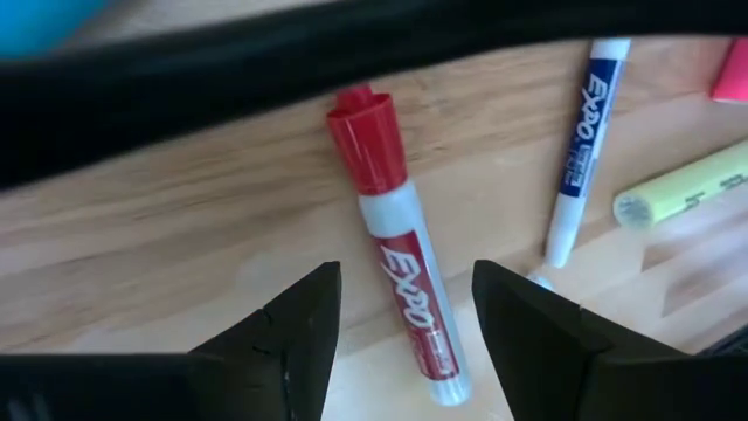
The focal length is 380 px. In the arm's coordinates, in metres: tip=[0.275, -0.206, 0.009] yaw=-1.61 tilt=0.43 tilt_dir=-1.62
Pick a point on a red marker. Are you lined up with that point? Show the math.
Red marker: at (395, 239)
Going straight down, the gripper lands at: (403, 272)
Error right in the image ≈ -0.002 m
Error up in the image ≈ 0.011 m
Image right, in the arm's axes = (cos(yaw), sin(yaw)) = (cos(-1.61), sin(-1.61)) = (-0.039, -0.999)
Image up, in the arm's axes = (-sin(yaw), cos(yaw)) = (0.999, -0.039)
Move = error right * image right + error up * image up = -0.002 * (-0.039, -0.999) + 0.011 * (0.999, -0.039) = (0.011, 0.002) m
Goal = tip + move = (0.275, -0.206) + (0.011, 0.002) = (0.286, -0.204) m
Length of the move = sqrt(0.011^2 + 0.002^2) = 0.011 m
Lined up (within 0.02 m)? 0.011 < 0.02, so yes
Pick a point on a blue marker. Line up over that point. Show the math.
Blue marker: at (583, 147)
Going straight down, the gripper lands at: (403, 272)
Error right in the image ≈ 0.077 m
Error up in the image ≈ 0.030 m
Image right, in the arm's axes = (cos(yaw), sin(yaw)) = (cos(-1.61), sin(-1.61)) = (-0.039, -0.999)
Image up, in the arm's axes = (-sin(yaw), cos(yaw)) = (0.999, -0.039)
Move = error right * image right + error up * image up = 0.077 * (-0.039, -0.999) + 0.030 * (0.999, -0.039) = (0.027, -0.078) m
Goal = tip + move = (0.275, -0.206) + (0.027, -0.078) = (0.302, -0.284) m
Length of the move = sqrt(0.027^2 + (-0.078)^2) = 0.083 m
Already lined up (within 0.02 m)? 0.083 >= 0.02, so no
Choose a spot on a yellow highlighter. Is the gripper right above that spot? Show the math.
Yellow highlighter: at (685, 186)
Going straight down, the gripper lands at: (403, 272)
Error right in the image ≈ 0.132 m
Error up in the image ≈ 0.011 m
Image right, in the arm's axes = (cos(yaw), sin(yaw)) = (cos(-1.61), sin(-1.61)) = (-0.039, -0.999)
Image up, in the arm's axes = (-sin(yaw), cos(yaw)) = (0.999, -0.039)
Move = error right * image right + error up * image up = 0.132 * (-0.039, -0.999) + 0.011 * (0.999, -0.039) = (0.006, -0.132) m
Goal = tip + move = (0.275, -0.206) + (0.006, -0.132) = (0.281, -0.338) m
Length of the move = sqrt(0.006^2 + (-0.132)^2) = 0.132 m
Lined up (within 0.02 m)? 0.132 >= 0.02, so no
